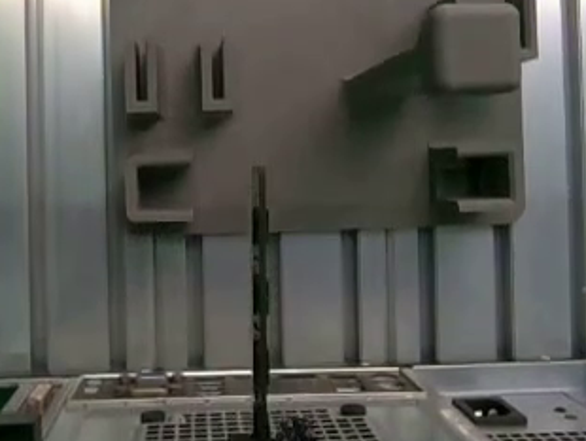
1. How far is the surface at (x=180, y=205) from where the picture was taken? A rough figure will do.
14 in
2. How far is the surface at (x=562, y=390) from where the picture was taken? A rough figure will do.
16 in
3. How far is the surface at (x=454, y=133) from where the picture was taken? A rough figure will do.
15 in
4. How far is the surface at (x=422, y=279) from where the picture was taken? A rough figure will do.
16 in
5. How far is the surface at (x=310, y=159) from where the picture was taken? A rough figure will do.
15 in
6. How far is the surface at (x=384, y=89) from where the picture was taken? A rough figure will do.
13 in
